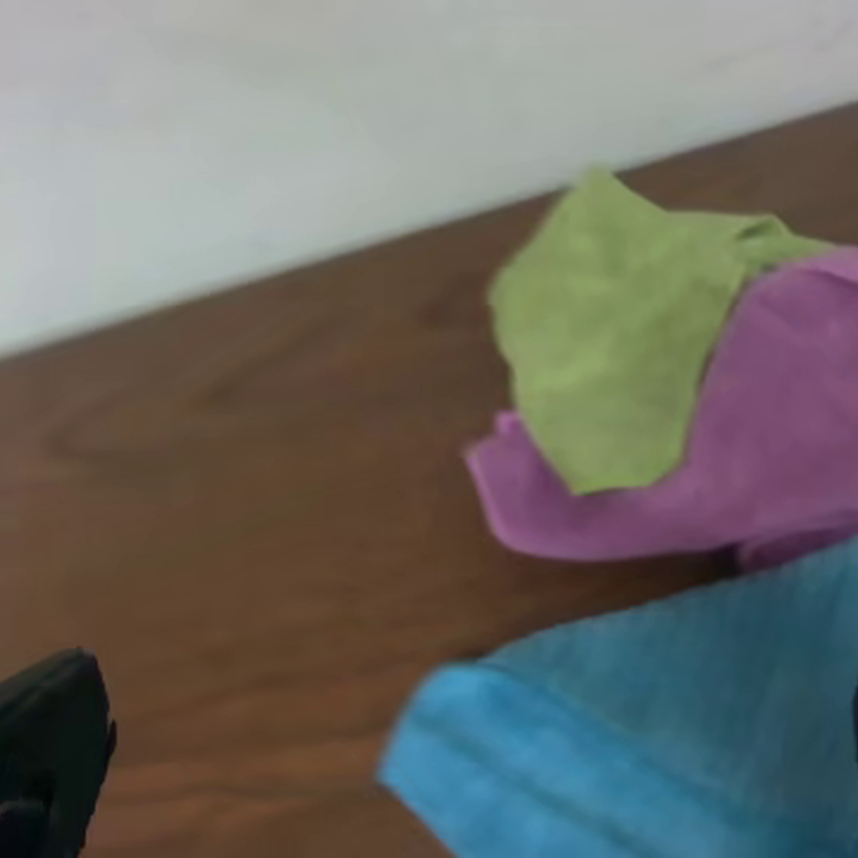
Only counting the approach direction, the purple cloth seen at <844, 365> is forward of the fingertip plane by 22 cm.
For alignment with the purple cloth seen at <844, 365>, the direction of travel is right.
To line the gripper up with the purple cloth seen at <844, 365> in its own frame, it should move 15 cm to the right and 4 cm down.
